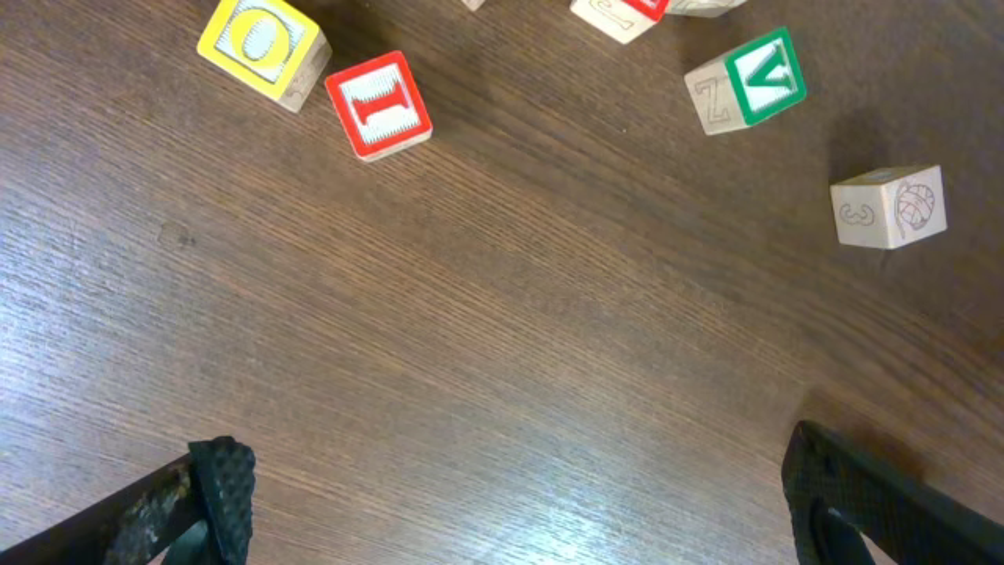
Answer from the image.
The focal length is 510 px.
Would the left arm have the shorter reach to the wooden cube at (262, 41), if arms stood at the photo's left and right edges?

Yes.

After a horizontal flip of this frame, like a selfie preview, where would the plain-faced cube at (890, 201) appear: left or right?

Left.

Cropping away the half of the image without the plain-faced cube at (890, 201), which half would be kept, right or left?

Right.

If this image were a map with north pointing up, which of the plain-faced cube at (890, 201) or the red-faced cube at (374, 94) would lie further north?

The red-faced cube.

